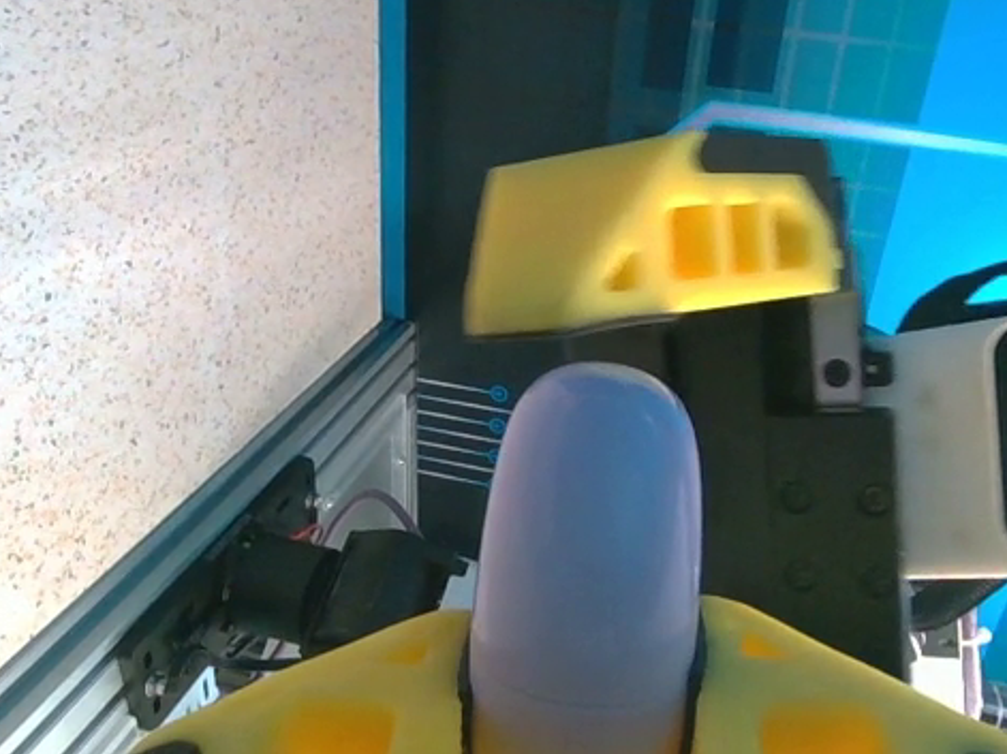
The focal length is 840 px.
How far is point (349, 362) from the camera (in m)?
0.69
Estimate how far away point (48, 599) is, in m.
0.39
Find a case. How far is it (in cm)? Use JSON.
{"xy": [582, 579], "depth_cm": 6.9}
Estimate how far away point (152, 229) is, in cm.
41.2
